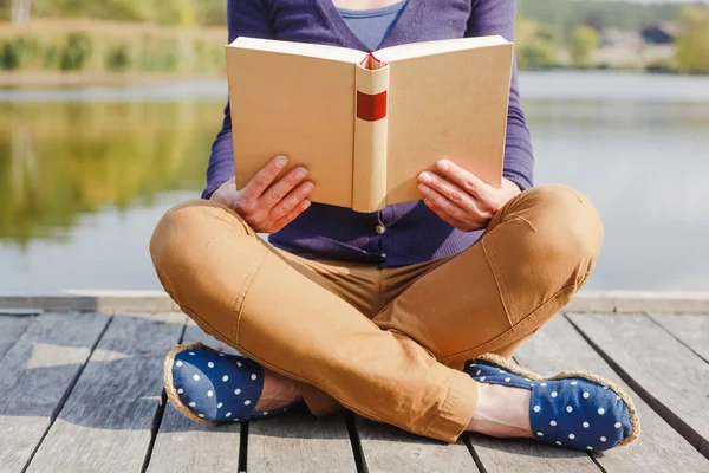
the blue polka dot shoe at (567, 406) actual length (metres) = 0.24
max dimension of the espadrille rope sole at (558, 396) (metres) = 0.24
width (the espadrille rope sole at (558, 396)) (metres) = 0.10
approx. length of the open book at (369, 112) (metres) = 0.34
